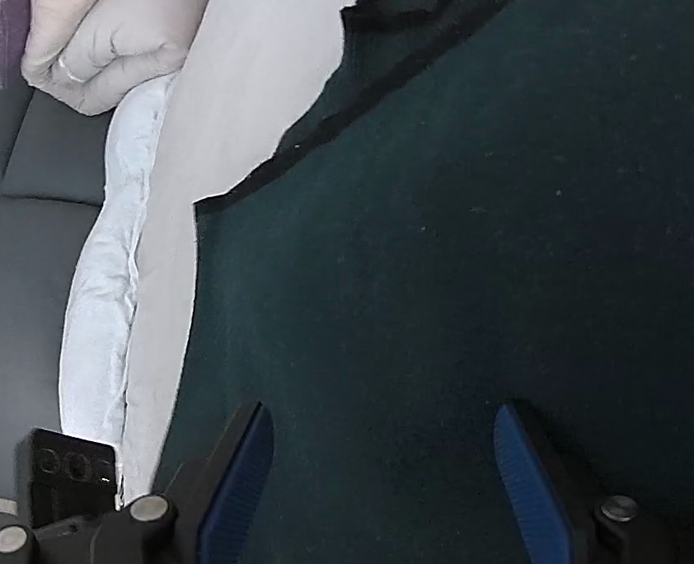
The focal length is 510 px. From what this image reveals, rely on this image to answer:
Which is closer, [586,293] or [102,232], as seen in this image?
[586,293]

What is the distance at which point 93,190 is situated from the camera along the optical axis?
1.312m

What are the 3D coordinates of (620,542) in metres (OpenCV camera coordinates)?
(0.042, 0.041, 0.063)

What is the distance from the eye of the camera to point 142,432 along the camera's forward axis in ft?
2.258

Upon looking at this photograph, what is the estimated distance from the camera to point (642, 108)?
10.5cm

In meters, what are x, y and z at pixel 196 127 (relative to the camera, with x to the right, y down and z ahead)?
(-0.217, -0.218, 0.680)

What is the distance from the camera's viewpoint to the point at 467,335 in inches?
5.61

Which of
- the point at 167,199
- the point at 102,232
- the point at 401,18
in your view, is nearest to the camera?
the point at 401,18

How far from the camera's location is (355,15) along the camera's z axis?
237 mm

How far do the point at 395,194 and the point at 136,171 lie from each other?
1012mm

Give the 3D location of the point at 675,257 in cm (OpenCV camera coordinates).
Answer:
(7.3, -0.5, 9.6)

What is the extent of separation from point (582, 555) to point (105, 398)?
0.978m

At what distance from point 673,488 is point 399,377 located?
0.095m

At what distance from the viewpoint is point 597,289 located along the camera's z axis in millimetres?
111

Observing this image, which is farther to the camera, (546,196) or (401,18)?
(401,18)

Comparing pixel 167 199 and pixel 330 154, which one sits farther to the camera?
pixel 167 199

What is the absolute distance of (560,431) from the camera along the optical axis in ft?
0.365

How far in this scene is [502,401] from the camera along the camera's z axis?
128 mm

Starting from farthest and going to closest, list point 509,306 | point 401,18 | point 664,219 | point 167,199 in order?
point 167,199 → point 401,18 → point 509,306 → point 664,219

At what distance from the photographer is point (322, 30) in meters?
0.344

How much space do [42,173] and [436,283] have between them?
57.67 inches

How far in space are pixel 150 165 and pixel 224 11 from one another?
408 millimetres

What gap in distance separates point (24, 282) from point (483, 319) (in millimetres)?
1407
